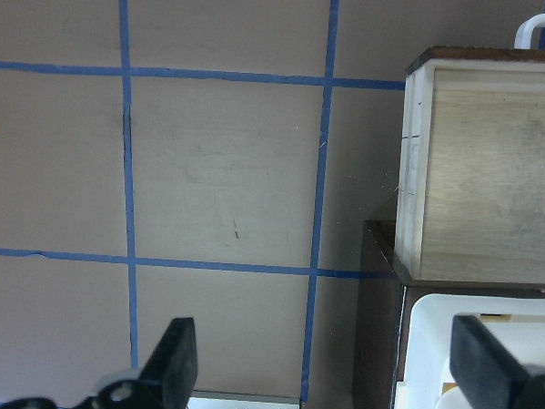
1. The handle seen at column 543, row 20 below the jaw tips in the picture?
No.
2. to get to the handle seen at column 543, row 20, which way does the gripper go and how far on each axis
I'd say 0.184 meters to the right, 0.155 meters up and 0.220 meters forward.
